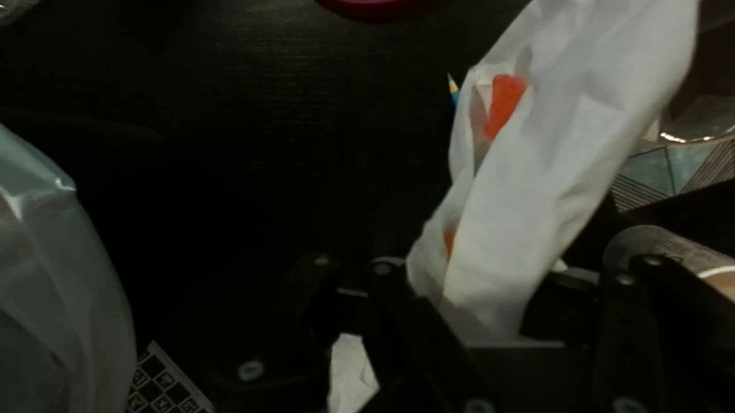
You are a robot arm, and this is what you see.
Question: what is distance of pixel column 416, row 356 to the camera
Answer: Approx. 0.083 meters.

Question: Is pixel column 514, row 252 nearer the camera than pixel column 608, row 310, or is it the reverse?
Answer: Pixel column 608, row 310.

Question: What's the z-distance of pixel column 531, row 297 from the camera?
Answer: Approx. 0.112 meters.

